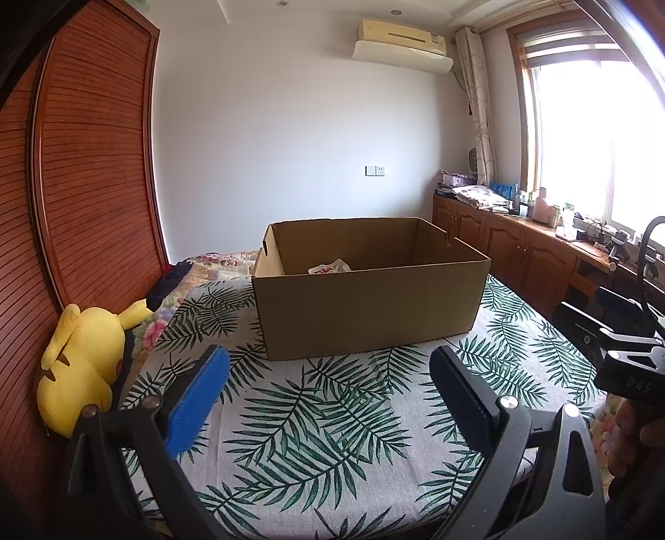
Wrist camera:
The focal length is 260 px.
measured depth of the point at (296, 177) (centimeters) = 195.3
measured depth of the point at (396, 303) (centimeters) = 29.2
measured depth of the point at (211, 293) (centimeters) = 46.9
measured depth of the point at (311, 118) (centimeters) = 175.6
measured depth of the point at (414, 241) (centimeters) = 50.9
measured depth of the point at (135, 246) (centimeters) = 84.9
